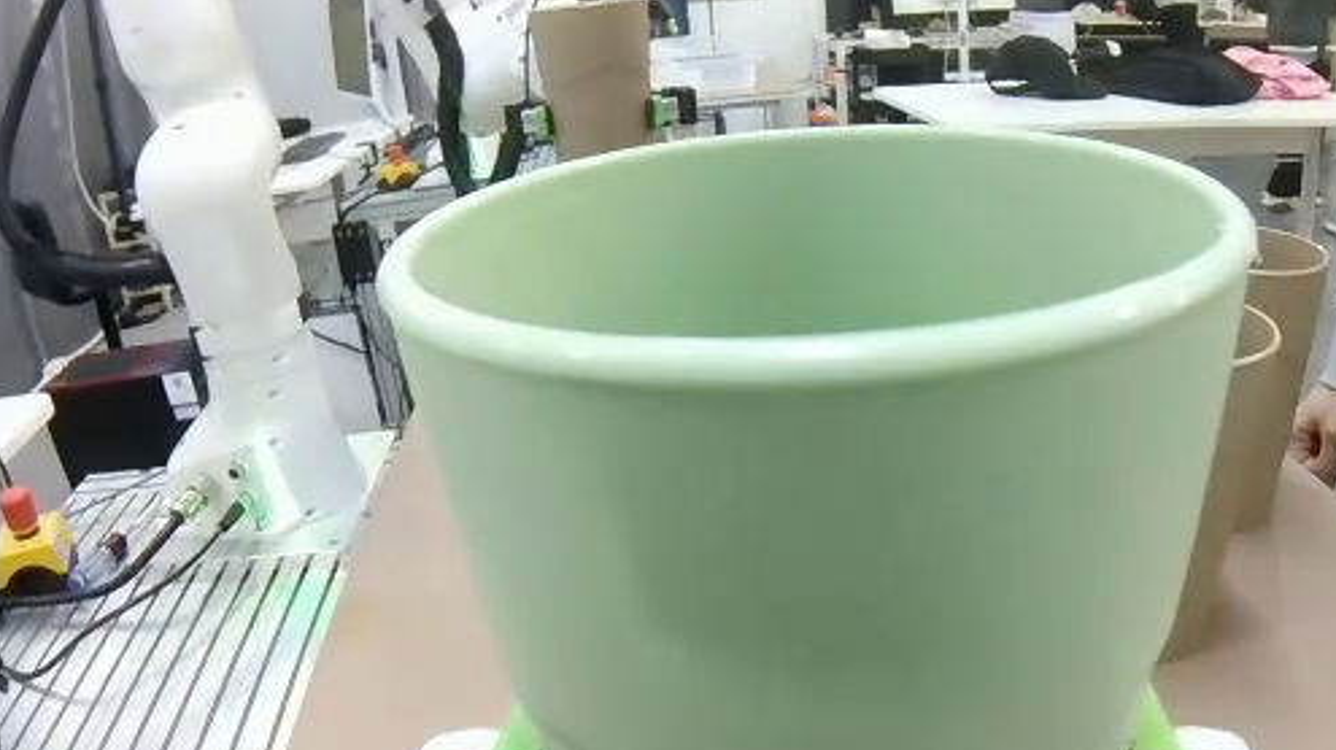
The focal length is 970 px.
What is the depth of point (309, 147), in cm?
293.2
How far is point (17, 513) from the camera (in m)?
0.737
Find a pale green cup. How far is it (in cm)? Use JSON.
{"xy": [827, 424], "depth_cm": 5.5}
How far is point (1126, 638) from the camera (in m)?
0.073
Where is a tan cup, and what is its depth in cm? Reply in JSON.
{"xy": [1229, 497], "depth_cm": 39.1}
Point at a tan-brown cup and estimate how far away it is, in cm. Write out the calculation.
Position in the image: (592, 47)
Edges: (542, 86), (649, 69)
Span in the image = √((649 - 542)² + (86 - 69)²) = 108 px
Real span ≈ 8.1 cm
Depth = focal length × real span / span in the image = 970 × 8.1 / 108 = 72.8 cm
